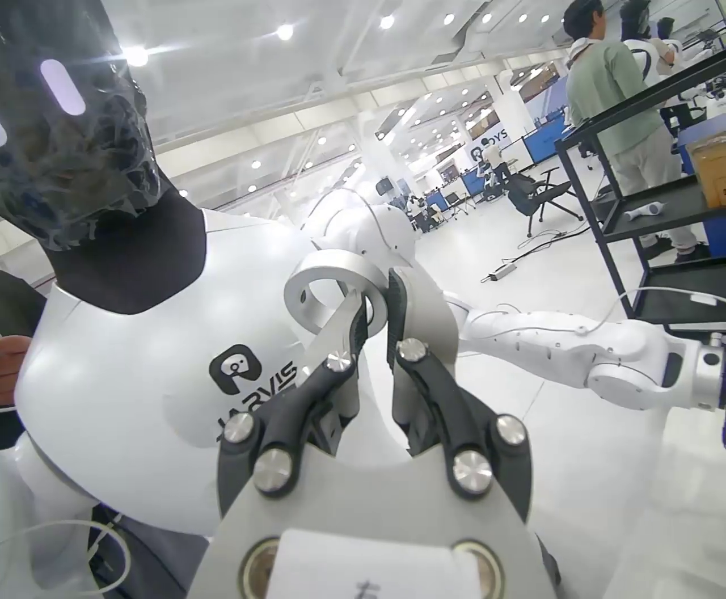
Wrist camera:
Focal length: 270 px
Which has the lower depth value, the surface at (171, 164) or the surface at (608, 119)?
surface at (608, 119)

Tell me if the surface at (553, 32) is nearer to the camera than 10 feet. (yes/no)
no

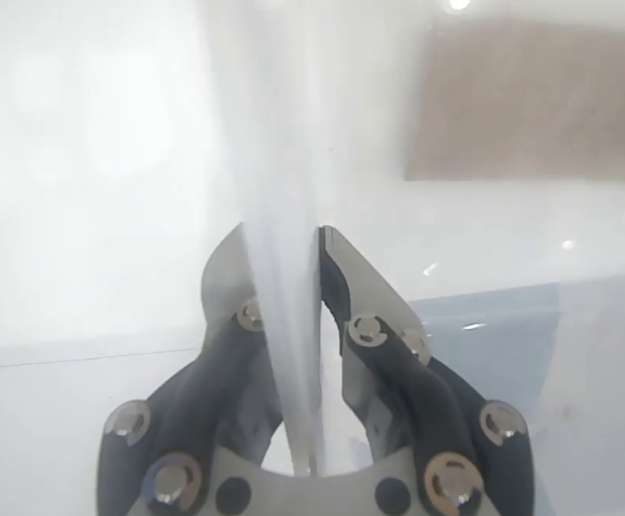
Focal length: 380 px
Which has the lower depth value, the surface at (498, 108) or the surface at (499, 253)?
surface at (498, 108)

Tell me if the surface at (162, 182) is nearer to the camera than 0.2 feet. (yes/no)
no

